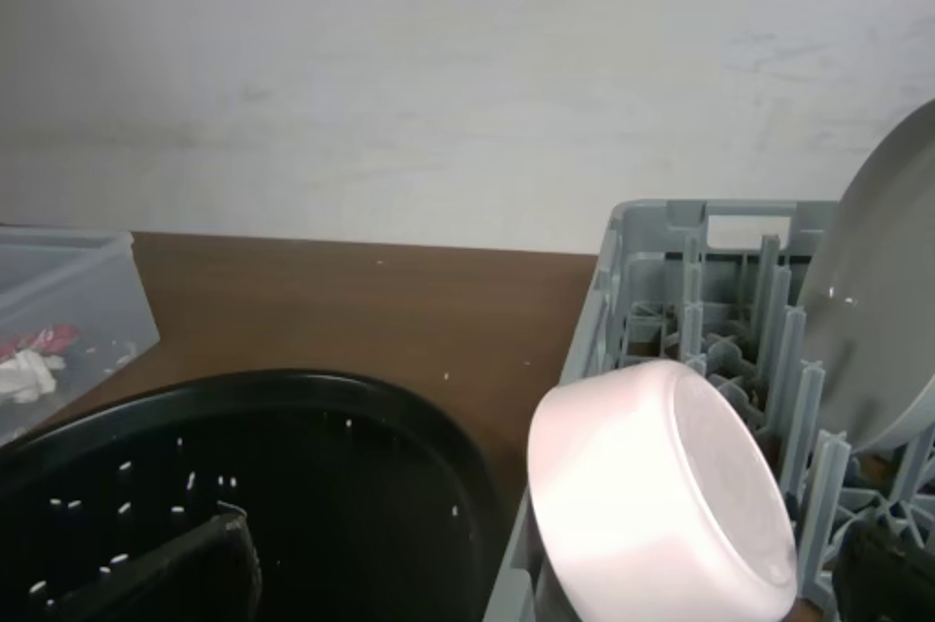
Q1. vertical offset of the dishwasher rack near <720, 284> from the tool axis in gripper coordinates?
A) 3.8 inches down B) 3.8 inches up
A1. A

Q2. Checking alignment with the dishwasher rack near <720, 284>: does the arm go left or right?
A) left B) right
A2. B

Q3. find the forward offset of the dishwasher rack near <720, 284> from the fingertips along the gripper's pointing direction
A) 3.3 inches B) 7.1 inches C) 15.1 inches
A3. C

